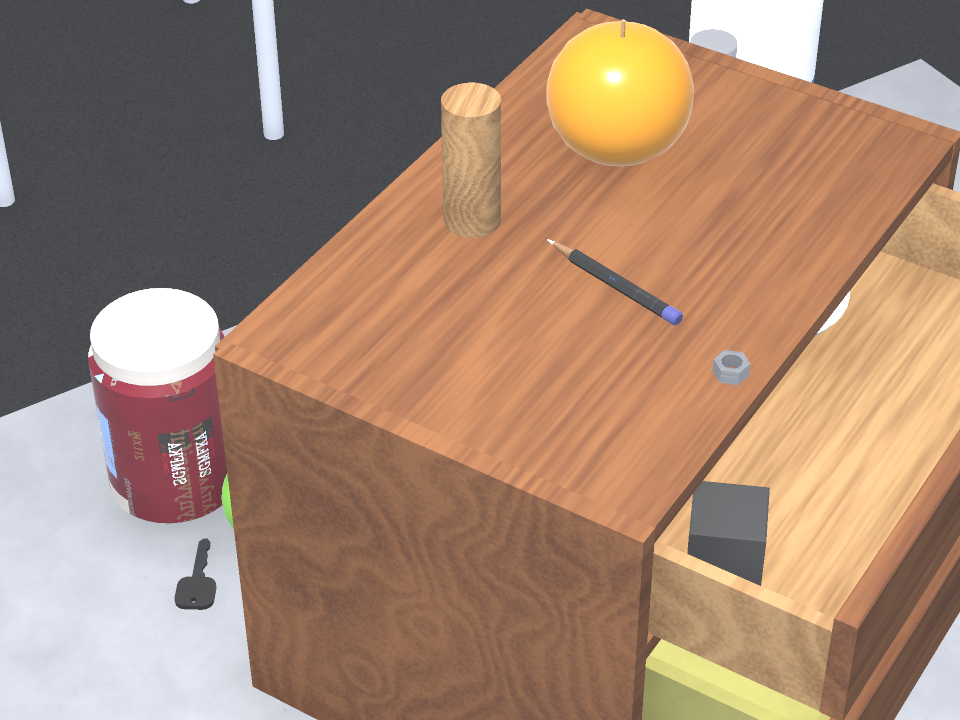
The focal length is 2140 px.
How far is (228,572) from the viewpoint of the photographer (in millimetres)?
1338

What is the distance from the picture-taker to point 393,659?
1168mm

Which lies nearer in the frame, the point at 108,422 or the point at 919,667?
the point at 919,667

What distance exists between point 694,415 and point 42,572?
1.590 feet

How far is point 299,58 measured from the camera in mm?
3103

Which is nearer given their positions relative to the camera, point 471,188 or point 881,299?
point 471,188

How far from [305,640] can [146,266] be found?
63.06 inches

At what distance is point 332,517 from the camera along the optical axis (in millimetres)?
1121

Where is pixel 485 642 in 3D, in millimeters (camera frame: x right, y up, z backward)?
(3, -147, -1111)

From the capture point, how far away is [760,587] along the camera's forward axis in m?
1.008

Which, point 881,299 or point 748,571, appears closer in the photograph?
point 748,571

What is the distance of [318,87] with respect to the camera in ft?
9.998

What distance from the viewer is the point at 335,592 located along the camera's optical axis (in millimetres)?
1161

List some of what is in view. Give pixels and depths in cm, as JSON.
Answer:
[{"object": "jar", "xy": [159, 404], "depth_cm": 129.3}, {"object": "nut", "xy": [734, 362], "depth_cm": 108.2}]

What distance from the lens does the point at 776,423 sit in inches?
46.12

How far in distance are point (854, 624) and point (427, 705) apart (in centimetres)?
29.3

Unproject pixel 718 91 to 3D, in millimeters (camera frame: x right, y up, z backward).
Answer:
(141, 159, -1267)

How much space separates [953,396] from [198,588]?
474 mm
